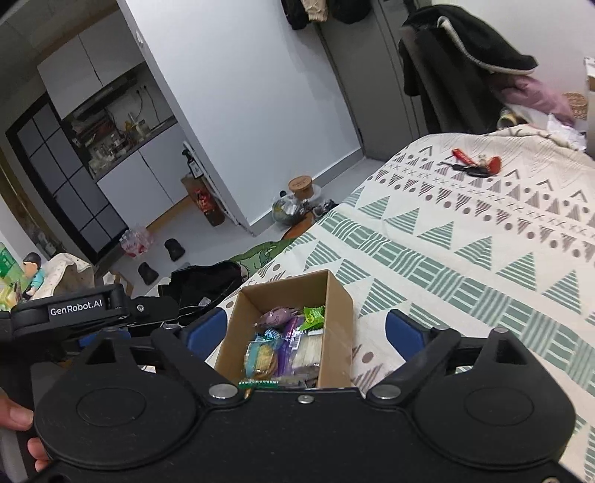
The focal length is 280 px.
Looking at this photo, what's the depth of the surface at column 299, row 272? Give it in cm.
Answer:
~53 centimetres.
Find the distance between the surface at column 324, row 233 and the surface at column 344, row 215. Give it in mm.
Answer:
~63 millimetres.
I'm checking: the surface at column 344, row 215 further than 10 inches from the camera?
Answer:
Yep.
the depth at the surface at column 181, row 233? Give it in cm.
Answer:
~205 centimetres.
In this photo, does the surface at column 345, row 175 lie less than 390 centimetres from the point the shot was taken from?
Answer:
Yep.
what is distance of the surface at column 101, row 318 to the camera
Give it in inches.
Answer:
~5 inches.
